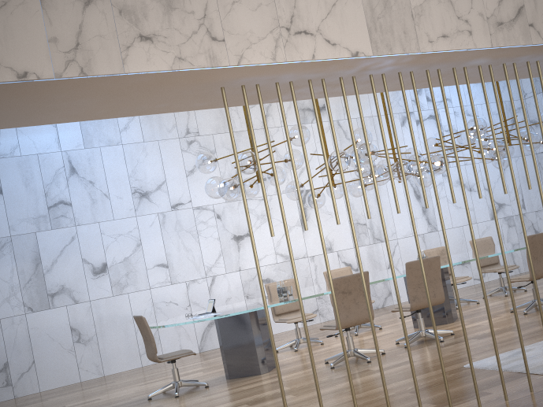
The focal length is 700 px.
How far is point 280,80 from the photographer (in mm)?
4768

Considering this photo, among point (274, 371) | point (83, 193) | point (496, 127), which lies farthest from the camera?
point (496, 127)

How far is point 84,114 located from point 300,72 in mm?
1446

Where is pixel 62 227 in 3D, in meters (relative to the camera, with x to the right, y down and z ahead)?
(-3.39, 0.40, 11.46)

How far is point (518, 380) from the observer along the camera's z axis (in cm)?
542

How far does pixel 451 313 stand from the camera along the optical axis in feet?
31.0

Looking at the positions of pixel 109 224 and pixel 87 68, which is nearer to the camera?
pixel 87 68

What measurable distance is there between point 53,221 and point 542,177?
10.4 m

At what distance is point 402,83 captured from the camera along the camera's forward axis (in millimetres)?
4964

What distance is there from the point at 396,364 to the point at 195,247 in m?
5.73

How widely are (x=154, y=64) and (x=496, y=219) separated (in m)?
2.71

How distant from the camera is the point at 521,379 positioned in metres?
5.43

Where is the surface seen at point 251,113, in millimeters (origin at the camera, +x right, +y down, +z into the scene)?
(-359, -1651, 13008)

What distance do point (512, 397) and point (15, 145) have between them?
8999 millimetres

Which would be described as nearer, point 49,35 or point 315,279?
point 49,35

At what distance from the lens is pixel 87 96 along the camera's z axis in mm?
4263

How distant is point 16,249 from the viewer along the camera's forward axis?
11151 millimetres

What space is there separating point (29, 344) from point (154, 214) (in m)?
2.89

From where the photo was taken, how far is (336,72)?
4850 mm

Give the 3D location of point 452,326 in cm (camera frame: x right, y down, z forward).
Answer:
(239, 162, 909)

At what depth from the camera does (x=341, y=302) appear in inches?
304

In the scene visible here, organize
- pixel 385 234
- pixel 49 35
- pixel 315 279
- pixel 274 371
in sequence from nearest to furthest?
1. pixel 49 35
2. pixel 385 234
3. pixel 274 371
4. pixel 315 279

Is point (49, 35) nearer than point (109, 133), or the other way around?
point (49, 35)
